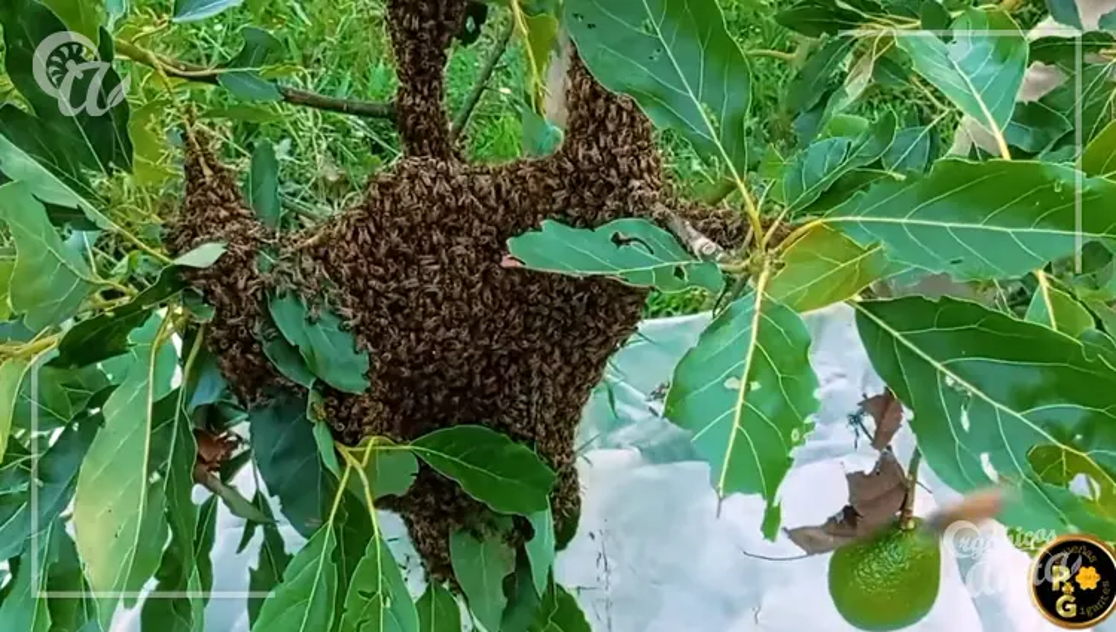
range the spot at pixel <900, 255> to the sunlit leaf located at <746, 396>:
14 centimetres
extra camera distance the spot at pixel <296, 371> compared to the spot at pixel <778, 408>:
22 centimetres
sensor-to-sunlit leaf located at <746, 396> distance:
107 centimetres
